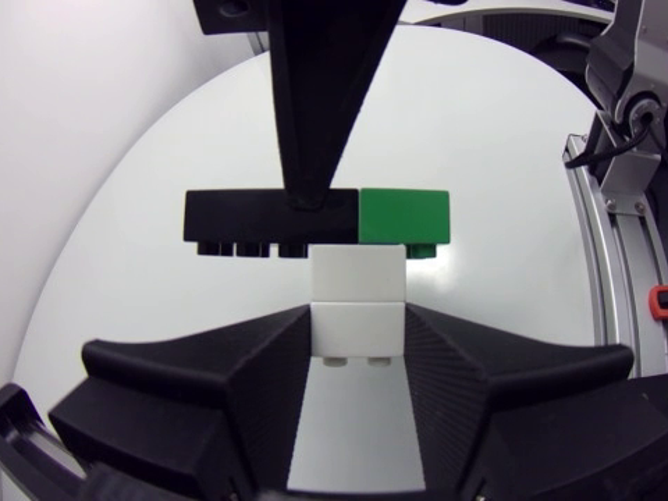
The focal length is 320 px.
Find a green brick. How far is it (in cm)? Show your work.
Position in the image: (405, 215)
Opposite edges: (359, 221), (450, 224)
Span in pixels = sqrt((450 - 359)^2 + (224 - 221)^2) = 91 px
Actual span ≈ 3.2 cm
Depth = focal length * actual span / span in pixels = 320 * 3.2 / 91 = 11.3 cm
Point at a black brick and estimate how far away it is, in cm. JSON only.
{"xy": [270, 220], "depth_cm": 10.7}
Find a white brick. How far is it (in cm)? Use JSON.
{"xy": [358, 284], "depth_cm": 10.4}
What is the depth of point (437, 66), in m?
0.51
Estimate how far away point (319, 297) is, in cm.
10.6
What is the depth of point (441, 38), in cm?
59.0
